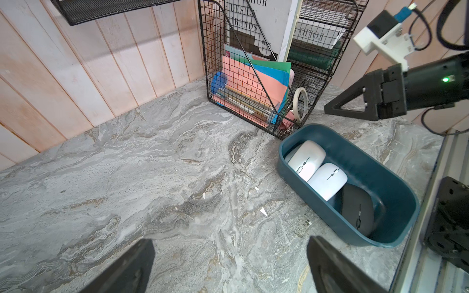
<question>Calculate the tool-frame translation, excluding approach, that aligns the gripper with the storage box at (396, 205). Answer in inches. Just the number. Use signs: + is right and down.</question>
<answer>12.9, 5.9</answer>
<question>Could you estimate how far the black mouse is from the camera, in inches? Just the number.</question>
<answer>12.6</answer>
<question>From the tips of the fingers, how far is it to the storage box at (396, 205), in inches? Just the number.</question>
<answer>15.9</answer>
